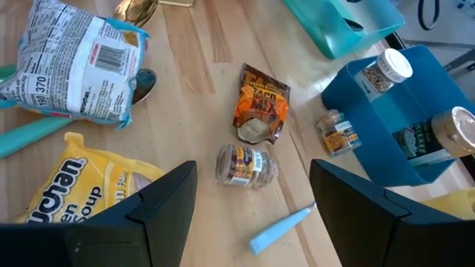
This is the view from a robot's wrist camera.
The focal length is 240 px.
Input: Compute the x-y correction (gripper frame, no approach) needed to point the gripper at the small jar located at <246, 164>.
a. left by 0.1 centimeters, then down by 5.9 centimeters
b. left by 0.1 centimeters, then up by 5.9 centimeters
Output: a
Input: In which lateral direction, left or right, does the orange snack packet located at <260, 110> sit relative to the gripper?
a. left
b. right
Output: b
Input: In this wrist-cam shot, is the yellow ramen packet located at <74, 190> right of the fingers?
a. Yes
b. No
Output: b
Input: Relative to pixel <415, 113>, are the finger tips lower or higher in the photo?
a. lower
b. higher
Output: a
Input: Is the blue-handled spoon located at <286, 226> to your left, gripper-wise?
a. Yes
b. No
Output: b
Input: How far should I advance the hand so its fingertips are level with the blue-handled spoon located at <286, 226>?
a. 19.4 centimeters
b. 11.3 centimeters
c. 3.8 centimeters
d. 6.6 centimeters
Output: b
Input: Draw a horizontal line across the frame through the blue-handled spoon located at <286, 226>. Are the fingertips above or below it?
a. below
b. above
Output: b
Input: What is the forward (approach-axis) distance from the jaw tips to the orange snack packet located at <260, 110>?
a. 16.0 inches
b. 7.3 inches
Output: b
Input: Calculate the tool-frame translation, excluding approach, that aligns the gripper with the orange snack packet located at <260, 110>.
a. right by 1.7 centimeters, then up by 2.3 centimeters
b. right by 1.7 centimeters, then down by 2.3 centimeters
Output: b
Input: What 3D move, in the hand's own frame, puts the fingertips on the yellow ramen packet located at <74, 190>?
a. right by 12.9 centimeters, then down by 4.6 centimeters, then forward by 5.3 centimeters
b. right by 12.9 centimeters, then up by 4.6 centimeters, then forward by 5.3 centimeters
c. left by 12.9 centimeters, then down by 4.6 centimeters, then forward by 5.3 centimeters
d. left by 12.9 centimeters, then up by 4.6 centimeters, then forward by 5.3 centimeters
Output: c
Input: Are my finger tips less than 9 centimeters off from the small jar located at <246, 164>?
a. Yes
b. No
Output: b
